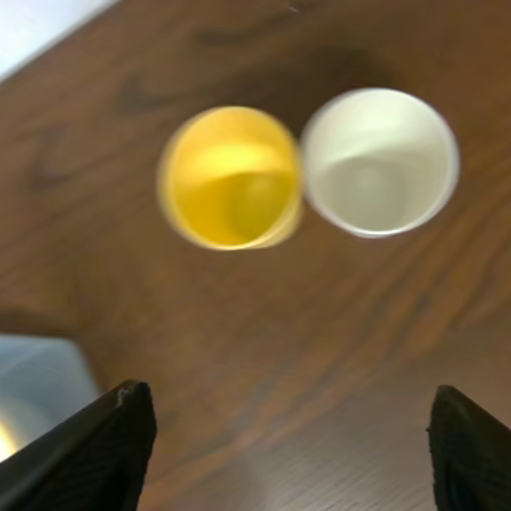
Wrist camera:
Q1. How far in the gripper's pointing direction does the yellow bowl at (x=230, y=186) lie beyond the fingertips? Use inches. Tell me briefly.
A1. About 9.3 inches along the axis.

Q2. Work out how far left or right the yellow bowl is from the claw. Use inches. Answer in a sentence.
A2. I'd say 1.5 inches left.

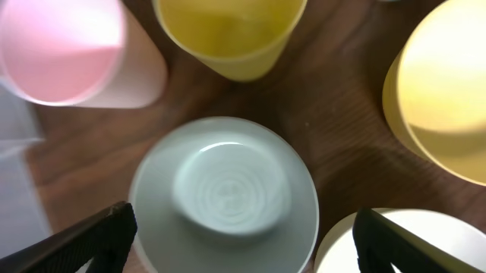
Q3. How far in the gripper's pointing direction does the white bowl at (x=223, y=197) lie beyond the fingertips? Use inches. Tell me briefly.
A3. About 3.6 inches along the axis.

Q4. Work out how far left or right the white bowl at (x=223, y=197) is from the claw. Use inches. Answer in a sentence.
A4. I'd say 0.6 inches left.

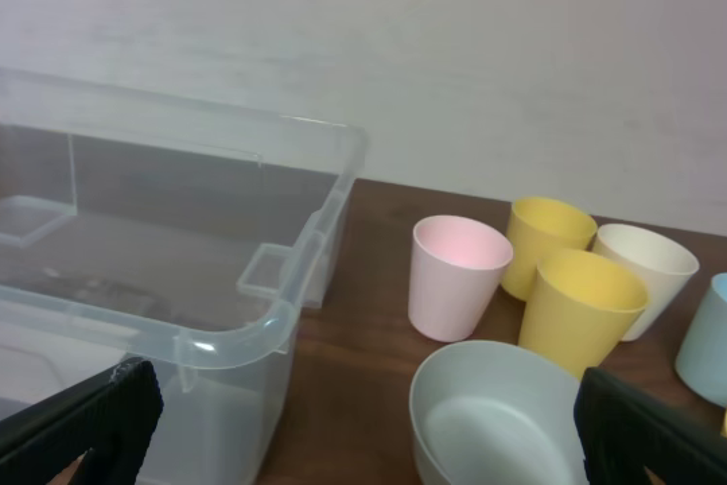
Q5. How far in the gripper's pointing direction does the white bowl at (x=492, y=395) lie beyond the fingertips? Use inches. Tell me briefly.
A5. About 6.3 inches along the axis.

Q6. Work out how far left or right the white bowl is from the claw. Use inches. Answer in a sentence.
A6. I'd say 3.6 inches right.

